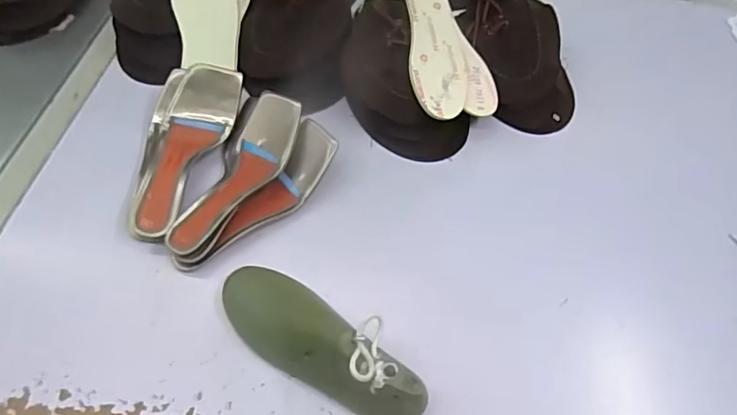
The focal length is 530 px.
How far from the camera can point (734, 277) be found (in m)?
0.608

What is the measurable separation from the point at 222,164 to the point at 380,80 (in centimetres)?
23.2

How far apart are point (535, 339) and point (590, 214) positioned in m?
0.179

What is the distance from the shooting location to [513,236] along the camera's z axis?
0.654 m

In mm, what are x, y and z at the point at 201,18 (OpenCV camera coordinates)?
(-226, -258, 750)

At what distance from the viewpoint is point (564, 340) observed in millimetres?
583

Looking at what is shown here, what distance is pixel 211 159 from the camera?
2.290 ft

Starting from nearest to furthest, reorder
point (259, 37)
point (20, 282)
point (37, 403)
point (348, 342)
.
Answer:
1. point (348, 342)
2. point (37, 403)
3. point (20, 282)
4. point (259, 37)

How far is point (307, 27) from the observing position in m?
0.751

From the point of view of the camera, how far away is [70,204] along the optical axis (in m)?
0.676

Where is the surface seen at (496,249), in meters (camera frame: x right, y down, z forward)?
(0.160, 0.052, 0.649)

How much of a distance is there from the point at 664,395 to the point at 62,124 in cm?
80.2

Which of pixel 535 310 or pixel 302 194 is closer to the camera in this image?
pixel 535 310

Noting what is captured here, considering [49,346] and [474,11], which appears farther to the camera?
[474,11]

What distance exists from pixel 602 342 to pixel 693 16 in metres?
0.642

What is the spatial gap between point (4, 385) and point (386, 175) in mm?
468

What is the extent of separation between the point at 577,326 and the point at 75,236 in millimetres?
597

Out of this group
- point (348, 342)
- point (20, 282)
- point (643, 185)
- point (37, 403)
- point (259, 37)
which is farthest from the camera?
point (259, 37)

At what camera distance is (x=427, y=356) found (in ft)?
1.915

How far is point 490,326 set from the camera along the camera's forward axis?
60.2 cm

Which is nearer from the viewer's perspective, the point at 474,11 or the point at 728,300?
the point at 728,300

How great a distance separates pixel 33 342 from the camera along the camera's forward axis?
583 mm

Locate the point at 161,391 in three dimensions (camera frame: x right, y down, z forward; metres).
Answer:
(-0.209, 0.188, 0.554)
